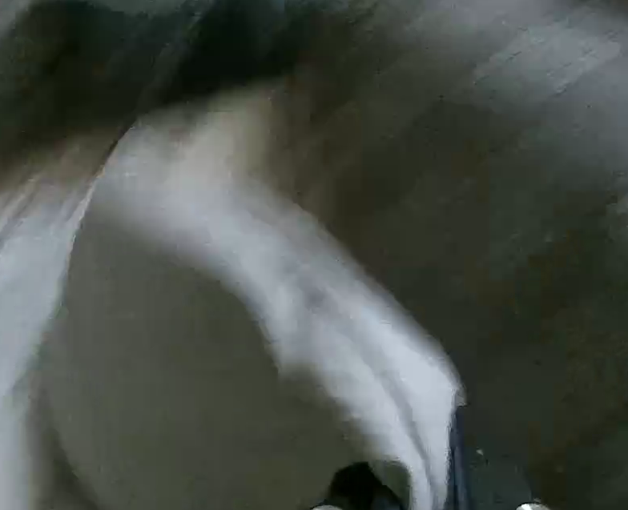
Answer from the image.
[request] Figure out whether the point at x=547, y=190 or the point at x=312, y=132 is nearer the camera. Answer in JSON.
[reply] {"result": "point at x=547, y=190"}
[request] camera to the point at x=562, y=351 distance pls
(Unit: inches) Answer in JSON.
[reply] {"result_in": 7.9}
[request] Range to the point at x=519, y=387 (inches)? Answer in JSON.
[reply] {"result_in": 9.0}
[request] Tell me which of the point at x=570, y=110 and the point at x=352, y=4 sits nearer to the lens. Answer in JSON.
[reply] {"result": "point at x=570, y=110"}
